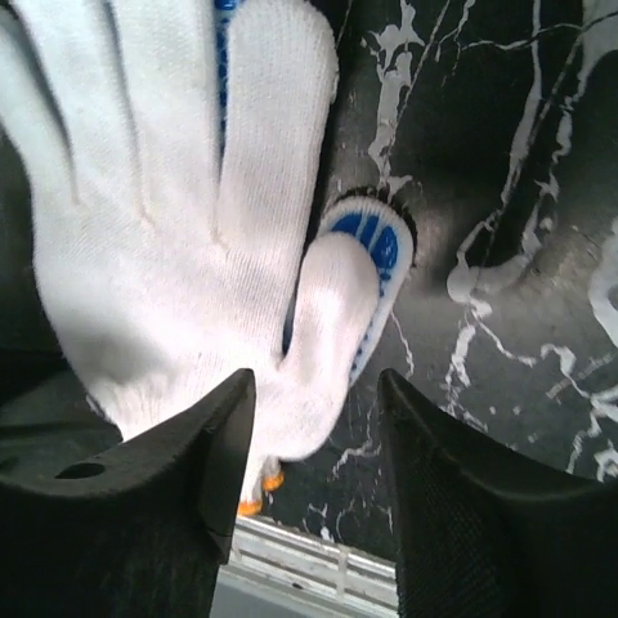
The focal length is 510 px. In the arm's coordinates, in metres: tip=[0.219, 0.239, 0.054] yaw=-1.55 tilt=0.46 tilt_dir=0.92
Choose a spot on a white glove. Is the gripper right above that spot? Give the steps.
White glove: at (168, 254)
Going straight down, the gripper lands at: (338, 344)
Offset right in the picture: about -0.063 m
Offset up in the picture: about 0.020 m
Picture right, in the arm's axes = (cos(yaw), sin(yaw)) = (cos(-1.55), sin(-1.55)) = (0.021, -1.000)
Picture up, in the arm's axes = (-sin(yaw), cos(yaw)) = (1.000, 0.021)
Move = offset right * picture right + offset up * picture up = -0.063 * (0.021, -1.000) + 0.020 * (1.000, 0.021) = (0.019, 0.063) m
New position = tip + move = (0.219, 0.239) + (0.019, 0.063) = (0.238, 0.302) m
Length of the move = sqrt(0.019^2 + 0.063^2) = 0.066 m
Lined up (within 0.02 m)? 0.066 >= 0.02, so no
